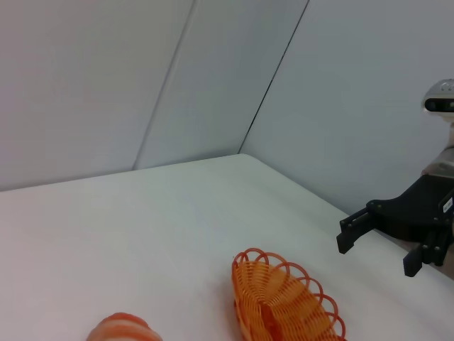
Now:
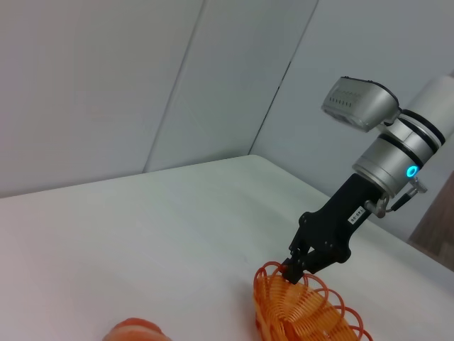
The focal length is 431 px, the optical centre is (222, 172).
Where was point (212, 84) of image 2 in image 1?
[202, 83]
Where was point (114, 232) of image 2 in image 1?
[103, 229]
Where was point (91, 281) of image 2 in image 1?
[78, 277]
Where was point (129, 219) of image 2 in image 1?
[118, 216]
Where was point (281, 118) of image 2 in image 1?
[271, 118]
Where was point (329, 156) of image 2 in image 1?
[317, 157]
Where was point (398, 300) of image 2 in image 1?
[382, 299]
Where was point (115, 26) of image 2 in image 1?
[106, 24]
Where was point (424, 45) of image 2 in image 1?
[412, 49]
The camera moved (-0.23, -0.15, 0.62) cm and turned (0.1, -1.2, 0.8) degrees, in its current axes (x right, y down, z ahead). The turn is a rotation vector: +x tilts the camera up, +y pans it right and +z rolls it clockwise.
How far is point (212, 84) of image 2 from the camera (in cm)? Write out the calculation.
In image 1: (202, 83)
Lens distortion: small
Corrected for the turn = (202, 83) rotated by (-0.1, 1.2, -0.8) degrees = (210, 84)
Disparity in x = 210 - 212 = -2 px, too small to triangulate
Depth: about 71.8 cm
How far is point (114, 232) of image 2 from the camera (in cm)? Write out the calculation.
In image 1: (103, 229)
Lens distortion: small
Corrected for the turn = (103, 229) rotated by (-0.1, 1.2, -0.8) degrees = (113, 231)
Disparity in x = 113 - 114 = -1 px, too small to triangulate
Depth: about 50.6 cm
